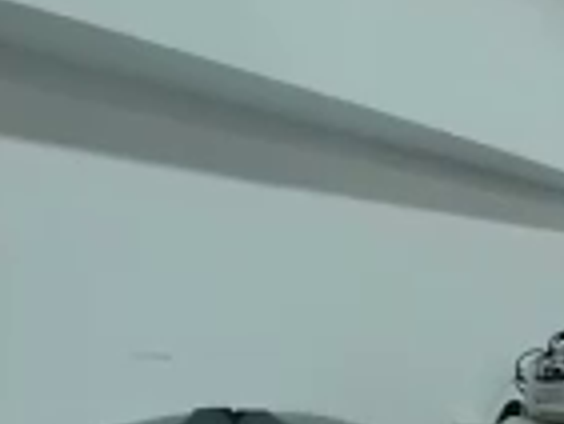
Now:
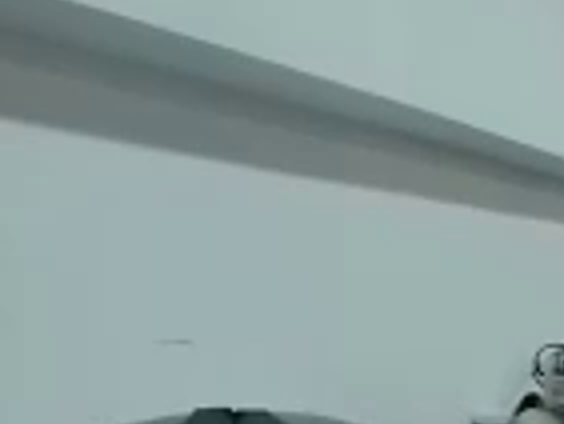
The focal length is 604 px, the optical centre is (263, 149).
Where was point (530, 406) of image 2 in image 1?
[512, 413]
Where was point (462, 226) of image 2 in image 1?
[440, 232]
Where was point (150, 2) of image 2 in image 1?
[124, 9]
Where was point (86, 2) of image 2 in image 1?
[60, 9]
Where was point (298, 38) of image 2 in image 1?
[274, 45]
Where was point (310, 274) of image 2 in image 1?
[288, 282]
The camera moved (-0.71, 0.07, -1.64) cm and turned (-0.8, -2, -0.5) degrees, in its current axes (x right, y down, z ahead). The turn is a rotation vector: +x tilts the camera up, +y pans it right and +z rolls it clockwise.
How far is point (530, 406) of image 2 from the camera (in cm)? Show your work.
In image 1: (512, 413)
Lens distortion: too large to triangulate
Depth ≈ 291.5 cm
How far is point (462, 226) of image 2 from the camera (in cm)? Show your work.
In image 1: (440, 232)
Lens distortion: small
With the camera's turn undone = (440, 232) rotated by (0.8, 2, 0.5) degrees = (462, 226)
Parallax in x = 462 - 462 = 0 px, too small to triangulate
Depth ≈ 331.8 cm
